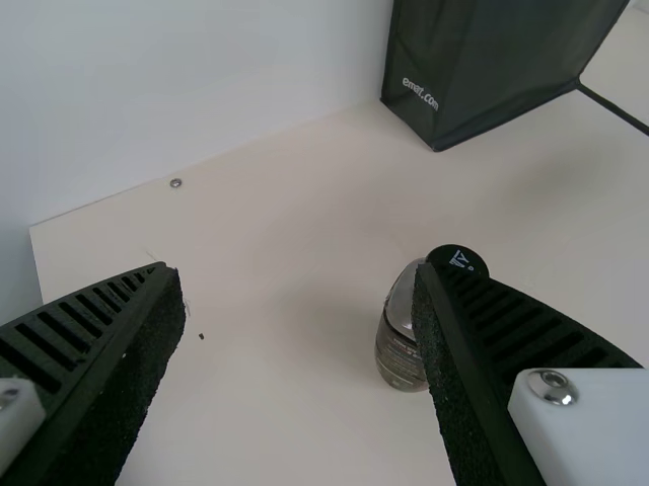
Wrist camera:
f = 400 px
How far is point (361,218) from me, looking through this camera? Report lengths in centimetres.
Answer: 46.2 cm
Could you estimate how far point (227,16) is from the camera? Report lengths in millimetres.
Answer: 397 mm
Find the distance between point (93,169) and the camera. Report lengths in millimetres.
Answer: 446 mm
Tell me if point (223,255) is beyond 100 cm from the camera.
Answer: no
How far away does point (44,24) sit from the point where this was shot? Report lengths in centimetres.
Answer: 32.9 cm
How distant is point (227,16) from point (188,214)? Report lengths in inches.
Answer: 8.5 in
